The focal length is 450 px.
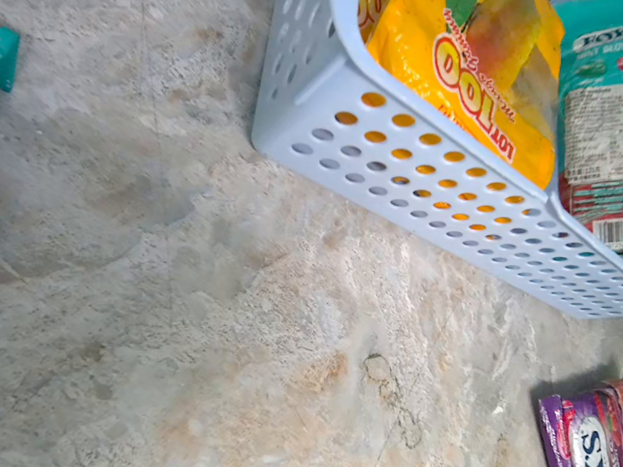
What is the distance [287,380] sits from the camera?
193 mm

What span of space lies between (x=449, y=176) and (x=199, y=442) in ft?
0.471

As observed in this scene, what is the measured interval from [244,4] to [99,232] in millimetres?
123

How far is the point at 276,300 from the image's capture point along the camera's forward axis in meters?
0.199

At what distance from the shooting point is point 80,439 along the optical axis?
146mm

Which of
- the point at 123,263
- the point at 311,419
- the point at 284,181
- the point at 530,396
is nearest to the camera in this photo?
the point at 123,263

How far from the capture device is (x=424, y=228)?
0.802 ft

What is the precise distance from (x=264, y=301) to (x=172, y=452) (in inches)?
2.62

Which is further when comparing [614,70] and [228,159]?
[614,70]

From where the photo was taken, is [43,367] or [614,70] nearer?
[43,367]

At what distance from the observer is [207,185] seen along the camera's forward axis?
7.65 inches

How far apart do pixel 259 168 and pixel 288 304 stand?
0.194 feet

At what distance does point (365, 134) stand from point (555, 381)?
0.865ft

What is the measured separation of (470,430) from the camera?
253 millimetres

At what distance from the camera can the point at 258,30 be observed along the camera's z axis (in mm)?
228

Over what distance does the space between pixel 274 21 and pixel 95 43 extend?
0.079 meters

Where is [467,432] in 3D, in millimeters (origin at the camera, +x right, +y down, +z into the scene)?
(96, 114, 252)

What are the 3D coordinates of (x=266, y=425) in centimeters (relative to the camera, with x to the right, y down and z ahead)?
(-1.9, 7.7, 18.2)

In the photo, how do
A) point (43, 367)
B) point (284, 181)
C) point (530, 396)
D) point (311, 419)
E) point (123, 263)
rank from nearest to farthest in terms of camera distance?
point (43, 367) < point (123, 263) < point (311, 419) < point (284, 181) < point (530, 396)

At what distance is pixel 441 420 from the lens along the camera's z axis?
0.241m

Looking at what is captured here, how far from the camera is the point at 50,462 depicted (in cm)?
14.1

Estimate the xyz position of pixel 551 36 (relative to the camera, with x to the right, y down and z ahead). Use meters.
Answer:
(0.165, -0.124, 0.310)
